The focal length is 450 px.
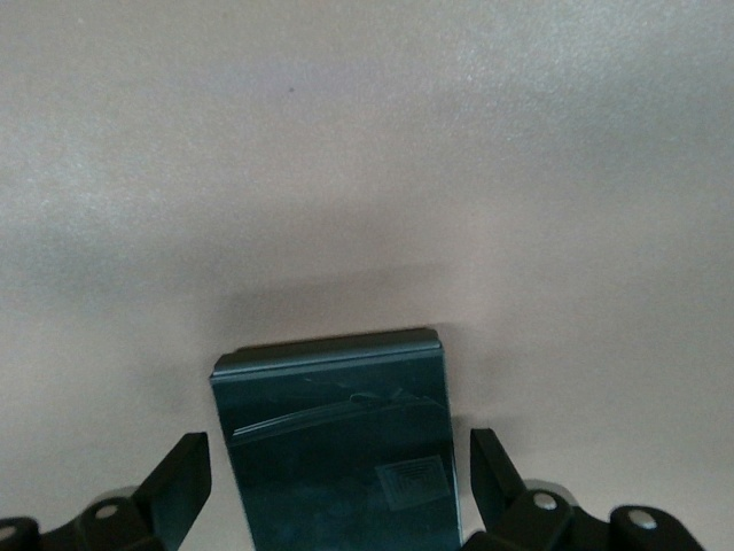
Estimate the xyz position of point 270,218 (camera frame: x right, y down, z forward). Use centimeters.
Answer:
(-3.0, -1.8, 13.5)

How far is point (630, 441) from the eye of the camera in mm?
153

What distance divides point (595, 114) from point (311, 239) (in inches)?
3.55

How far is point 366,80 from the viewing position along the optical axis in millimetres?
124

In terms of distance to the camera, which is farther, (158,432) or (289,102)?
(158,432)

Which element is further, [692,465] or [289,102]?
[692,465]

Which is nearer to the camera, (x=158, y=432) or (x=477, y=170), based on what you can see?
(x=477, y=170)

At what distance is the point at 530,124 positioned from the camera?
12.7cm

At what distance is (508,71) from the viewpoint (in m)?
0.123

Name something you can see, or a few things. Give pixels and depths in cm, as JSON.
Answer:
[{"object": "black phone", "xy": [337, 448], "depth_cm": 13.5}]

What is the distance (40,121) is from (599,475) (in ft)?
0.703

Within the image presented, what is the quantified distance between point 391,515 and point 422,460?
0.88 inches

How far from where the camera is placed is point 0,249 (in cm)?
13.8

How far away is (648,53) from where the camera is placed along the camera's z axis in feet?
0.399

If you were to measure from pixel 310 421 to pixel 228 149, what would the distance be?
84mm

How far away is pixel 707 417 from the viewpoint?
0.493 ft

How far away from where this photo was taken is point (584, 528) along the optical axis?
10.0 centimetres

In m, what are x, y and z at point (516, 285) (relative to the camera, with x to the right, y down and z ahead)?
(0.046, 0.002, 0.139)
